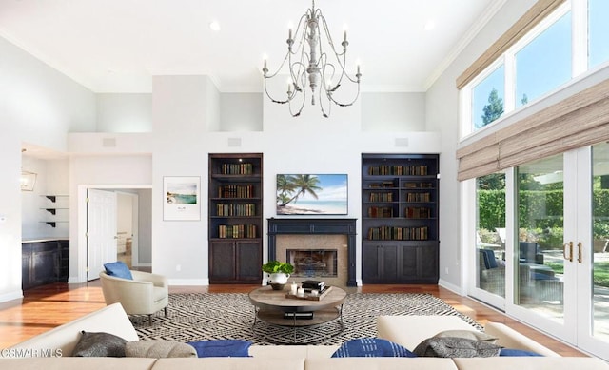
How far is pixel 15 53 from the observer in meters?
5.91

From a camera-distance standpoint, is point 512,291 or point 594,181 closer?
point 594,181

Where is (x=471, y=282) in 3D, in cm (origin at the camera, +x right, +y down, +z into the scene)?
(273, 160, 589)

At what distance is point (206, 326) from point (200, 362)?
3.25 meters

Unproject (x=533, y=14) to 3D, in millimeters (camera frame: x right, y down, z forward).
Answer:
(2586, -1925, 4070)

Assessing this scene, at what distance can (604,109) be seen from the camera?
3.03m

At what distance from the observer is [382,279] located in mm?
7027

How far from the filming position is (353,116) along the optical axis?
6.98 metres

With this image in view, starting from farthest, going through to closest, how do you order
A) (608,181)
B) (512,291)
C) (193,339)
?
(512,291) → (193,339) → (608,181)

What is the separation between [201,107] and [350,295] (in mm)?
4443

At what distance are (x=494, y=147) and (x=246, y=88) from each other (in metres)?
5.14

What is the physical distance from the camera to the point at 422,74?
7266 millimetres

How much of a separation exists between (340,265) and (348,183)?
5.19ft

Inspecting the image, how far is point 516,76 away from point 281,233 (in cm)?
446

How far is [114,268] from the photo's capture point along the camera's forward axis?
4.55 metres

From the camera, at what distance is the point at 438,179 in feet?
23.2

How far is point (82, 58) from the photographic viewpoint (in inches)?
258

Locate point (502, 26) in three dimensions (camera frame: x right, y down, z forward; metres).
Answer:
(2.63, -2.11, 4.78)

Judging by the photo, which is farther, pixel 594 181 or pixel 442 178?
pixel 442 178

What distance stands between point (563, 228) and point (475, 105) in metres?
2.77

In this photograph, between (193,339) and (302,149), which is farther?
(302,149)

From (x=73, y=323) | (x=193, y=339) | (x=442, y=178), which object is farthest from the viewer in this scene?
(x=442, y=178)

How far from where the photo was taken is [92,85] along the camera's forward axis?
784cm
